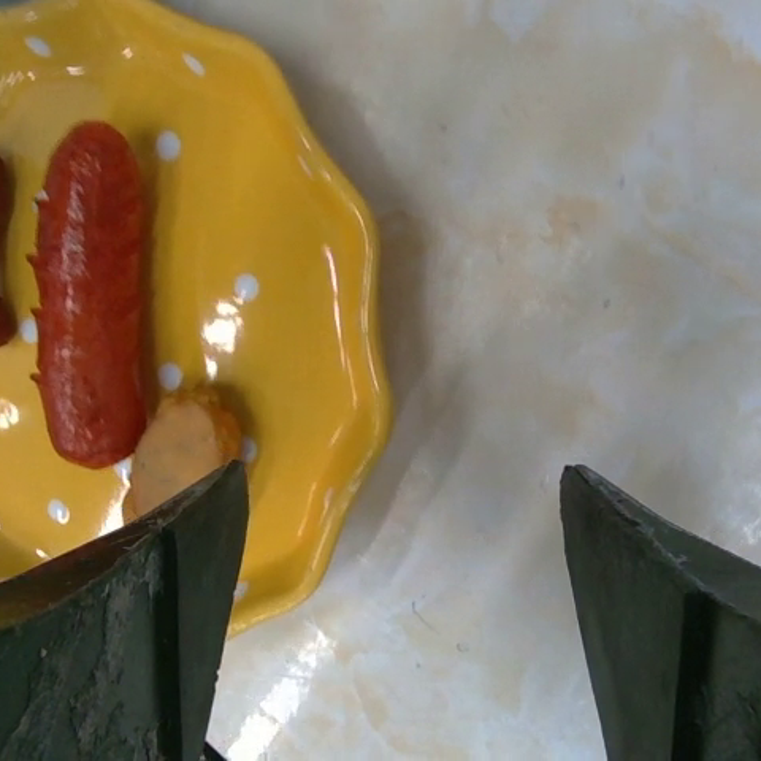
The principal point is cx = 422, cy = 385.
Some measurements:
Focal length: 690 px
Input: Find the displacement vector from the gripper fingertips to the red sausage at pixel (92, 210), in millimeters, with components along the camera axes, x right, y down, z forward.
Output: (-83, -67, 31)
